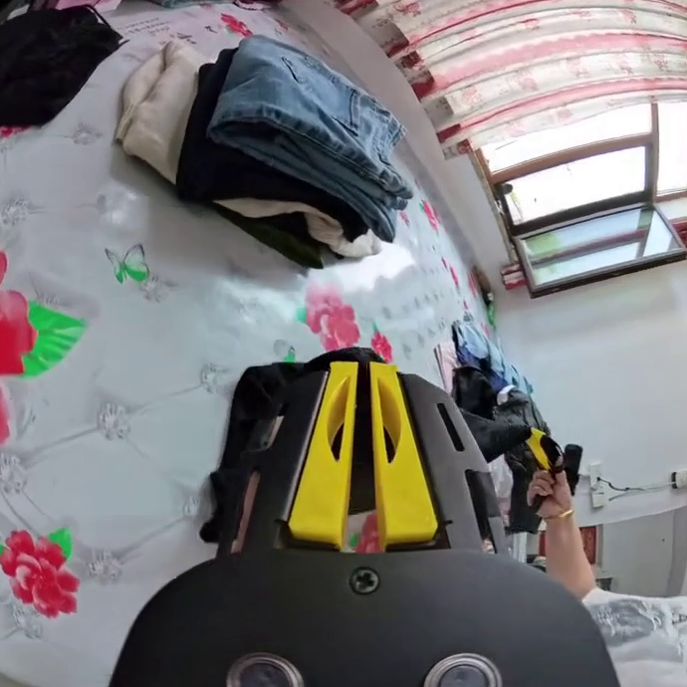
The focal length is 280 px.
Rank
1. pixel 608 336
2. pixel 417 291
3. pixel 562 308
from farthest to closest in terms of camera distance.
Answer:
pixel 562 308 > pixel 608 336 > pixel 417 291

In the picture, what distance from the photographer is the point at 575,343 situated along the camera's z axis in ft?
5.970

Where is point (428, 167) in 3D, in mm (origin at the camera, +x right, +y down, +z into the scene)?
(537, -1182, 1612)

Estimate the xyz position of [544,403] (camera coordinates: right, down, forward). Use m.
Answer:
(1.626, 0.470, 1.865)

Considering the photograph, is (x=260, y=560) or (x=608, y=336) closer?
(x=260, y=560)

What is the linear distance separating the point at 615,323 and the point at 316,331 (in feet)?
8.411

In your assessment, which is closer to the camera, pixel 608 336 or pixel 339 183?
pixel 339 183

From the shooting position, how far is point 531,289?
1953 millimetres

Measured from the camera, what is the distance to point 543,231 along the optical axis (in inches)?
79.84

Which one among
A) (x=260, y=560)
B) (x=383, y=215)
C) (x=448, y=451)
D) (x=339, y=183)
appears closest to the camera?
(x=260, y=560)

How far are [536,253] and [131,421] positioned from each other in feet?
9.824

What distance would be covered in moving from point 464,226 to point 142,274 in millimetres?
2215

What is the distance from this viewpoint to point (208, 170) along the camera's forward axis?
27.9cm

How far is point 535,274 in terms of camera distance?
2.130 m

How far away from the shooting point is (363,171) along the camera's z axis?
0.354 m

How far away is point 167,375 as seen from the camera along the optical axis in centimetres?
27.2

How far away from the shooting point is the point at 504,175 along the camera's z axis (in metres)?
1.753

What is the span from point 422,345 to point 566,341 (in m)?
1.917

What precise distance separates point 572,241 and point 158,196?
3032 mm

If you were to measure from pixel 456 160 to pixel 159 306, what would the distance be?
1929 millimetres

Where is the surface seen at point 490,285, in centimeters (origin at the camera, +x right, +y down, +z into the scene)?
(139.7, -58.3, 242.8)

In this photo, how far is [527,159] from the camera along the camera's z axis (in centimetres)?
162.2

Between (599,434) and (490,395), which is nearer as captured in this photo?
(490,395)
